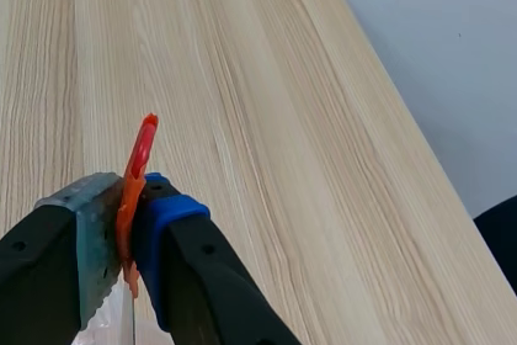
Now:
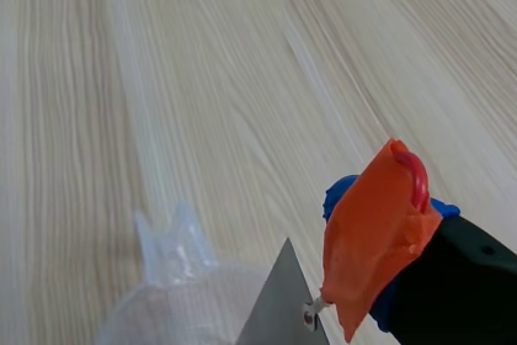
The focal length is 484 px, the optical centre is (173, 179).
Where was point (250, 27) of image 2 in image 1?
[188, 124]
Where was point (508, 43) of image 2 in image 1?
[374, 167]
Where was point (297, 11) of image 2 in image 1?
[226, 116]
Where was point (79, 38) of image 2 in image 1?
[53, 113]
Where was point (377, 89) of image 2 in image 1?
[273, 190]
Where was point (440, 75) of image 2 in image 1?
[320, 185]
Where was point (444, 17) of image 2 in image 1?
[334, 139]
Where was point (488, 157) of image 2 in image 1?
[340, 254]
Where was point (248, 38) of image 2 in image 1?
[185, 134]
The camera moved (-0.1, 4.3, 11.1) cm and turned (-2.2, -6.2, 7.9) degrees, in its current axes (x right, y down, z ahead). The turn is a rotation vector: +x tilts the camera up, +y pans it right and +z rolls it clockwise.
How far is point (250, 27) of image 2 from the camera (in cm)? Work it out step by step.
Match in image 1: (188, 124)
Lens distortion: small
Corrected for the turn = (188, 124) rotated by (2.2, 6.2, -7.9) degrees = (232, 99)
Disparity in y = 99 − 27 = 72 px
Pixels from centre = 99 − 179 = -80 px
Depth = (focal length × move down − pixels from centre × move ahead) / disparity = (484 × 4.3 − (-80) × 11.1) / 72 = (2081.2 − (-888)) / 72 = 2969.2 / 72 = 41.2 cm
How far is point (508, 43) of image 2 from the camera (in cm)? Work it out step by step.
Match in image 1: (374, 167)
Lens distortion: too large to triangulate
Depth ≈ 38.0 cm
